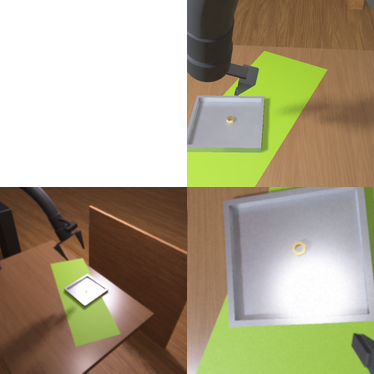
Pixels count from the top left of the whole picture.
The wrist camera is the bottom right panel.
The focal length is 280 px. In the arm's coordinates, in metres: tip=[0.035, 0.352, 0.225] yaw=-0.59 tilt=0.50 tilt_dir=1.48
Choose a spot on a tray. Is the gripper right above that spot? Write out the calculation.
Tray: pixel (308, 276)
Where the gripper would land: (294, 322)
Offset right in the picture ≈ 0.017 m
Offset up in the picture ≈ 0.056 m
Picture right, in the arm's axes = (cos(yaw), sin(yaw)) = (cos(-0.59), sin(-0.59)) = (0.831, -0.556)
Picture up, in the arm's axes = (-sin(yaw), cos(yaw)) = (0.556, 0.831)
Move = offset right × picture right + offset up × picture up = 0.017 × (0.831, -0.556) + 0.056 × (0.556, 0.831) = (0.045, 0.037) m
Target = tip + move = (0.035, 0.352) + (0.045, 0.037) = (0.080, 0.389) m
Length of the move = √(0.045² + 0.037²) = 0.058 m
Lined up (within 0.02 m)? 0.058 ≥ 0.02, so no
